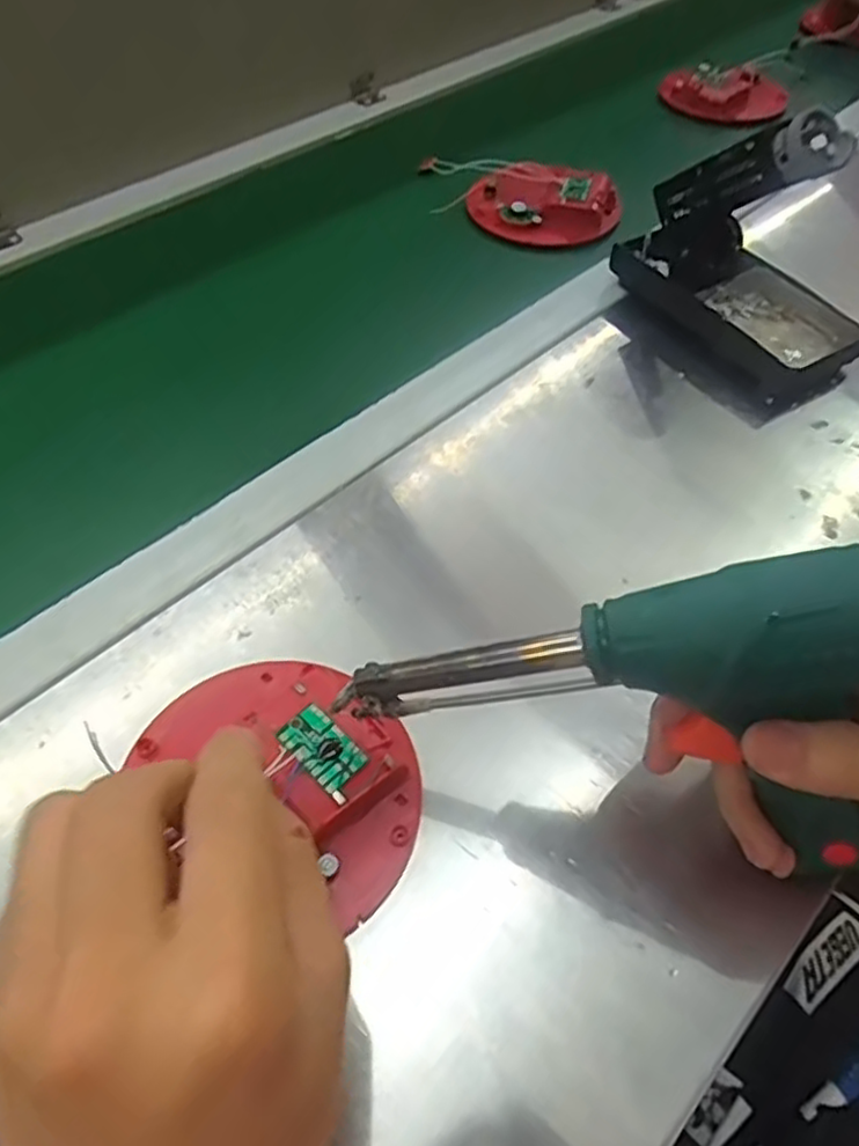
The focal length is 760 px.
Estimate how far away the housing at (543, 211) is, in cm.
61.5
